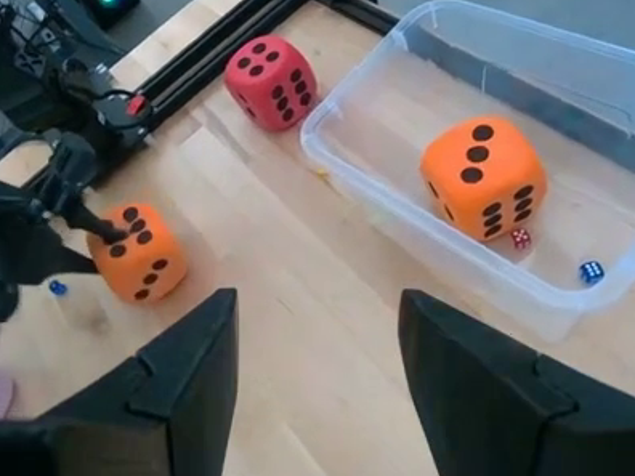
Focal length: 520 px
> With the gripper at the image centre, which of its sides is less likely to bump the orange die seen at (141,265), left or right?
right
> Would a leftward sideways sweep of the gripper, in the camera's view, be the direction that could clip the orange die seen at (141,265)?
yes
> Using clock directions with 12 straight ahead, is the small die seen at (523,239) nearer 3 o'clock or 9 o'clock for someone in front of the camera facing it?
9 o'clock
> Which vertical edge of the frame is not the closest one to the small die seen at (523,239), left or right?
left
